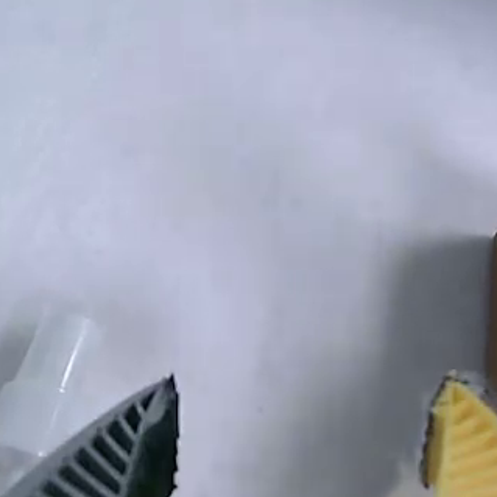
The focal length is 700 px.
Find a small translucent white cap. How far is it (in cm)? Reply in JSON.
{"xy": [27, 422], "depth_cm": 17.9}
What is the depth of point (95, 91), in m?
0.247
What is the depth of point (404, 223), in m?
0.253
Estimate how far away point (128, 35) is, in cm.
26.4
